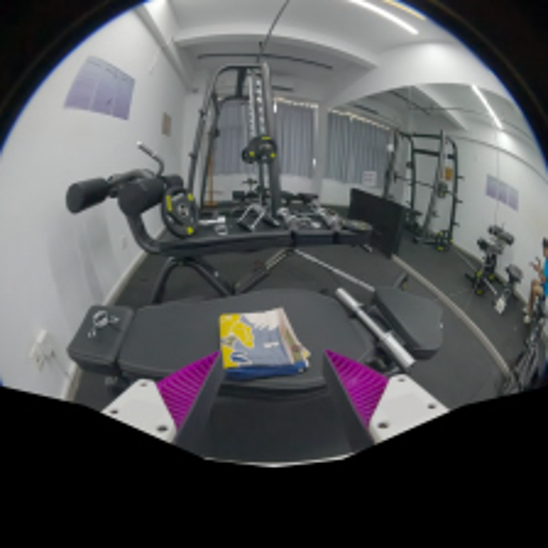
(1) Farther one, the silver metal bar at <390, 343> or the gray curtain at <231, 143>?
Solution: The gray curtain is more distant.
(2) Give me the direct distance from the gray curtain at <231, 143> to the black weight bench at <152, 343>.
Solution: Somewhere around 469.0 cm.
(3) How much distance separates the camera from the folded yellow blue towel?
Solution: The folded yellow blue towel sits about 46.6 cm away.
